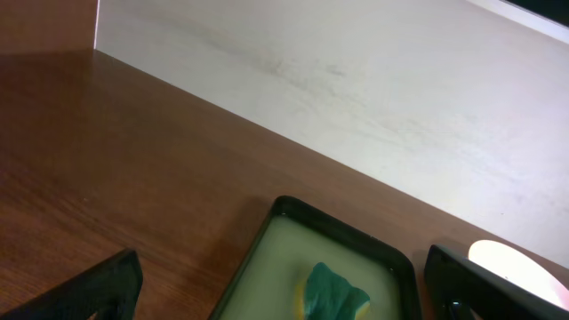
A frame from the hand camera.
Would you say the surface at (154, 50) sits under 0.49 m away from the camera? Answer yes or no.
No
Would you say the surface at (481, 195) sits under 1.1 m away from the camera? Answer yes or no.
Yes
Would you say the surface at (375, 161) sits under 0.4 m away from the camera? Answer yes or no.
No
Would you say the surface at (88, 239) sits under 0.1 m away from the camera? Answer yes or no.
No
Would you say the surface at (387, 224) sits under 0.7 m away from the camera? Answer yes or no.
Yes
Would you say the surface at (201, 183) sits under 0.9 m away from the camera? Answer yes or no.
Yes
